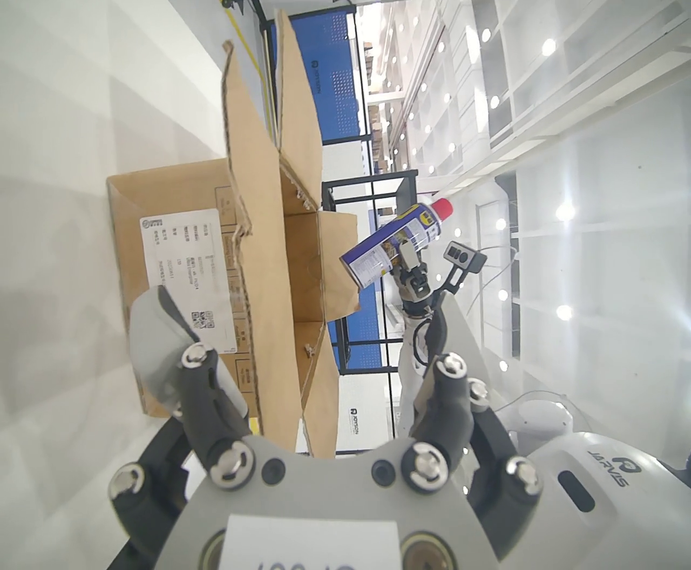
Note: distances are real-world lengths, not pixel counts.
A straight line from pixel column 508, row 204 to pixel column 520, row 55 would be 2.2 m long.
The 3D distance between pixel column 209, row 158 and pixel column 189, row 83 comes to 0.1 m.
The z-distance from the camera to pixel column 189, row 83 is 0.4 m.
Comparing pixel column 508, row 204 and pixel column 115, row 193, the more distant object is pixel column 508, row 204.
Of pixel column 601, row 340 and pixel column 209, row 158, nearest the camera position is pixel column 209, row 158.
From where the picture was taken, pixel column 542, row 90 is about 3.4 m away.
Along the camera's viewing axis, pixel column 520, row 55 is 3.4 m out.
The segment joining pixel column 115, row 193 and pixel column 542, row 90 has a length of 5.3 m.
